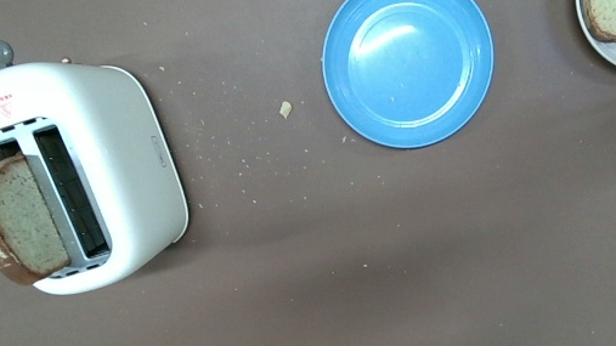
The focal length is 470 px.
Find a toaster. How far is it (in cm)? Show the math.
Position in the image: (84, 126)
Opposite edges: (30, 63), (117, 279)
Span in the image = √((117 − 30)² + (279 − 63)²) = 233 px
Actual span ≈ 21.5 cm
Depth = focal length × actual span / span in the image = 470 × 21.5 / 233 = 43.4 cm
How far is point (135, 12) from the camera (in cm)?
56.0
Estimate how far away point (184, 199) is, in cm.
58.8
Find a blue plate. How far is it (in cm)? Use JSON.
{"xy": [408, 47], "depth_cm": 55.8}
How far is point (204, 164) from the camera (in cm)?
59.8
